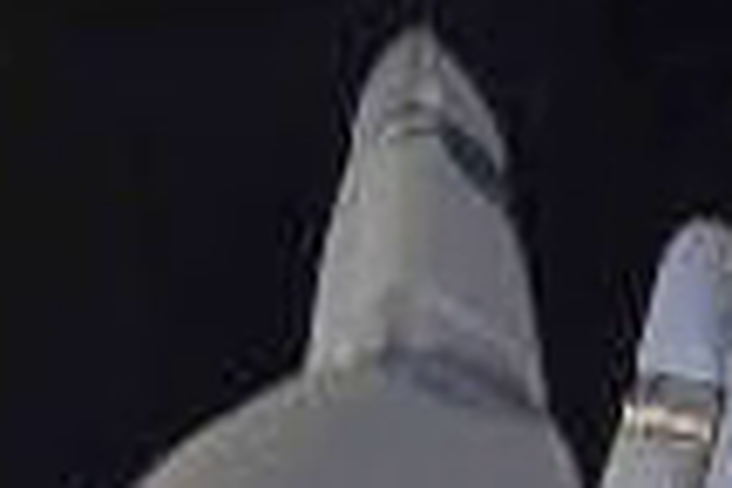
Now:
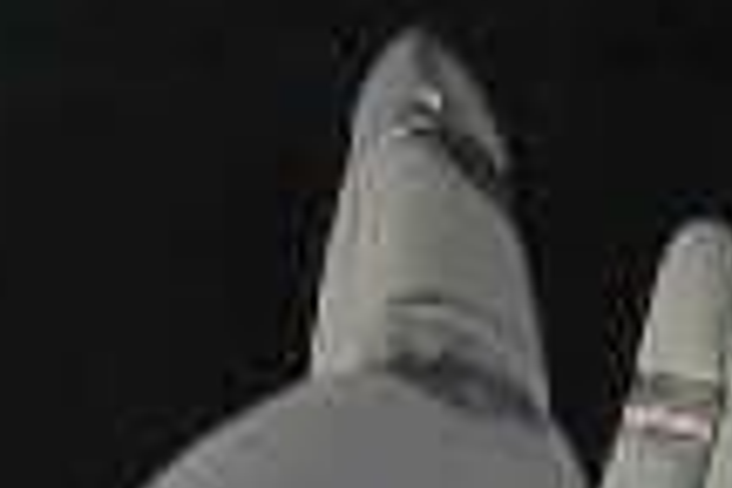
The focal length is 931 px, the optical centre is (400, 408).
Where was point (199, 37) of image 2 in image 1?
[191, 17]
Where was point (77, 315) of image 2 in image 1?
[77, 292]
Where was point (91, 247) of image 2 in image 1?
[88, 225]
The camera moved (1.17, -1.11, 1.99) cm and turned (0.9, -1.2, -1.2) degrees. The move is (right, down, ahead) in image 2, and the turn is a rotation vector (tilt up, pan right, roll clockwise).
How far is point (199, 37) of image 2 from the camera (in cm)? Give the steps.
Same point in image 1: (191, 17)
Lens distortion: too large to triangulate
Depth ≈ 77.6 cm
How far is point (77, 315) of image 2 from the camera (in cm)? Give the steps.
Same point in image 1: (77, 292)
Lens distortion: too large to triangulate
Depth ≈ 74.5 cm
